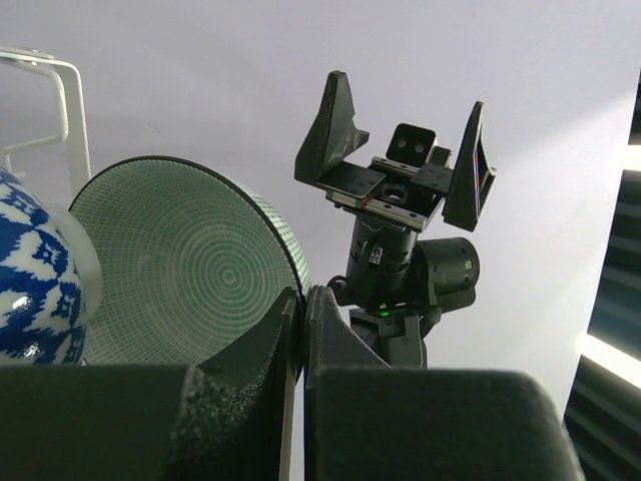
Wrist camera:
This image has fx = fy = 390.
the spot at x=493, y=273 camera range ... 637 millimetres
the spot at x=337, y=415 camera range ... 32 millimetres
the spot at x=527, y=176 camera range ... 615 millimetres
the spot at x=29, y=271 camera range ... 99 millimetres
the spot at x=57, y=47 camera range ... 435 millimetres
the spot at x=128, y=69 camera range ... 459 millimetres
